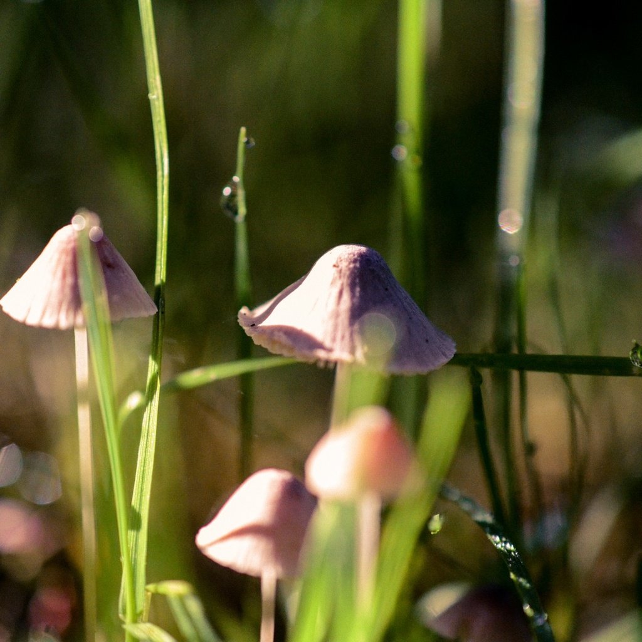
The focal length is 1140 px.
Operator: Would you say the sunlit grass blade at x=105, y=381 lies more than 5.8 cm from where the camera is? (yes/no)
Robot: Yes.
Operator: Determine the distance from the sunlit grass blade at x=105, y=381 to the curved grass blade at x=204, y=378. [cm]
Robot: Approx. 2 cm.
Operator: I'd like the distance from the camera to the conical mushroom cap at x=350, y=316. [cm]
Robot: Approx. 11 cm.
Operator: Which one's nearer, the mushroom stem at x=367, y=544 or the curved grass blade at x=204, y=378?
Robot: The mushroom stem.
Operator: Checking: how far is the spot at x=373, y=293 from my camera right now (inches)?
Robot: Approx. 4 in.
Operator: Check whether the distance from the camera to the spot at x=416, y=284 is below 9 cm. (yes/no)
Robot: No.
